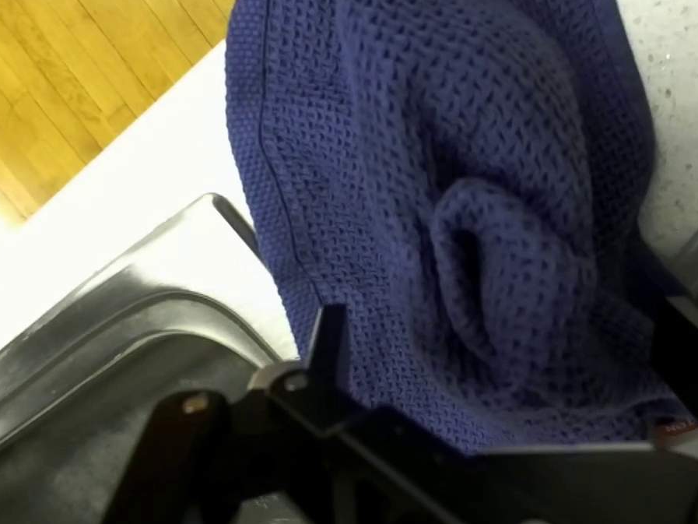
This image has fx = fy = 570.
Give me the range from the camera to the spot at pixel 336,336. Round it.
13 centimeters.
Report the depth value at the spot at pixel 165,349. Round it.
31 centimeters.
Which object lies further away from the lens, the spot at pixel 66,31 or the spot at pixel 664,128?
The spot at pixel 66,31.
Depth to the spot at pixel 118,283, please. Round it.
29 centimeters.
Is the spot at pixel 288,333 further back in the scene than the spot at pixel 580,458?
Yes.
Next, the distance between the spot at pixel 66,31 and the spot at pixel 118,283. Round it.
112 centimeters.
